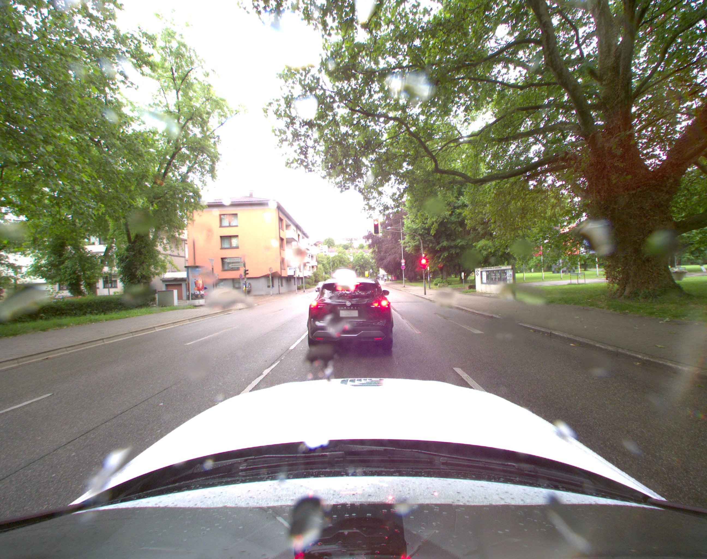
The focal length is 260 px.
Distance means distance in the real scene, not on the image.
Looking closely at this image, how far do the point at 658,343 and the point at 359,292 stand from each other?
578 cm

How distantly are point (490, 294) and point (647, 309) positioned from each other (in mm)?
9208

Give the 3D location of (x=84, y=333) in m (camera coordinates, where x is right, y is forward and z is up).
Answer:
(-9.16, 8.85, -1.85)

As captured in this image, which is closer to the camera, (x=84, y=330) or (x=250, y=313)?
(x=84, y=330)

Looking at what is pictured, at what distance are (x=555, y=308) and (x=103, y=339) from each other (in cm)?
1550

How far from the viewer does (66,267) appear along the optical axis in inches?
686

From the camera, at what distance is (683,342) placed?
198 inches

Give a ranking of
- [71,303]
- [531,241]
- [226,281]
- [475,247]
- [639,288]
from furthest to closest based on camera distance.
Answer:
[226,281]
[475,247]
[531,241]
[71,303]
[639,288]

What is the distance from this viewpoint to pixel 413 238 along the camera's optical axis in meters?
32.5

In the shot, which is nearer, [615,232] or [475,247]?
[615,232]

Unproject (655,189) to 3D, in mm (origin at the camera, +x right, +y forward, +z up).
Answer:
(10158, 9039, 2999)

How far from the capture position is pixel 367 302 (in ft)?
17.1

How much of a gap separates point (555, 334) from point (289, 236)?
37.1 m

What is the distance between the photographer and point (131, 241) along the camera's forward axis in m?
16.7

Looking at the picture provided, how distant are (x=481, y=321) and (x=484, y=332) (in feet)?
6.61

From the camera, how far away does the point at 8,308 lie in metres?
11.2

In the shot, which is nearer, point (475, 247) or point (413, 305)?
point (413, 305)

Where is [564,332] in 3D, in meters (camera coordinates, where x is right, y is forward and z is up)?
(5.13, 6.59, -1.35)

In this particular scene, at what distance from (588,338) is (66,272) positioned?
2711 cm

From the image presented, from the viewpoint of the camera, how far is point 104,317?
12449 millimetres

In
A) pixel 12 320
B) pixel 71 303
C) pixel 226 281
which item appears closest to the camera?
pixel 12 320

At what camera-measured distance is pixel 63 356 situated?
22.2 ft

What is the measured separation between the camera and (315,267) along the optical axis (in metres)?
73.7
